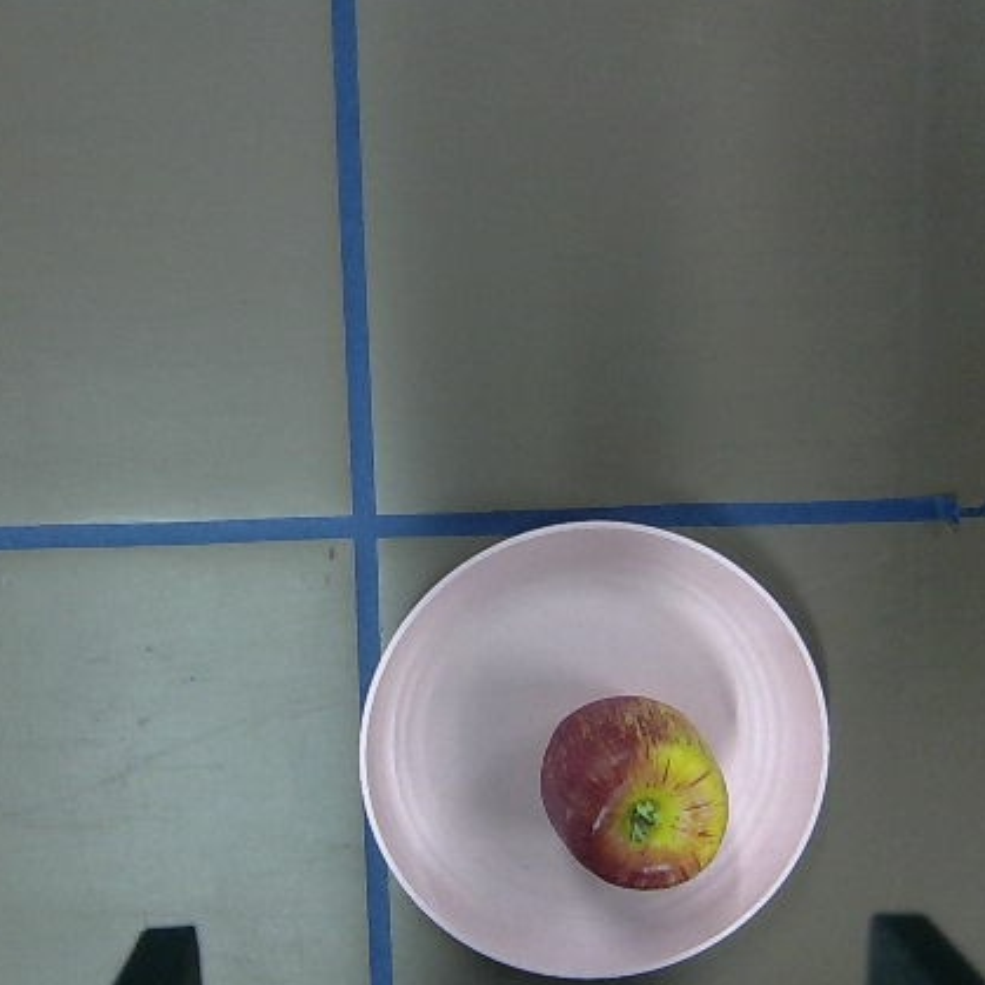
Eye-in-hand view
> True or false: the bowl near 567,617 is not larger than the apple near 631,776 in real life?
false
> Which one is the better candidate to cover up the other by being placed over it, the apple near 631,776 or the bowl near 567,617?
the bowl
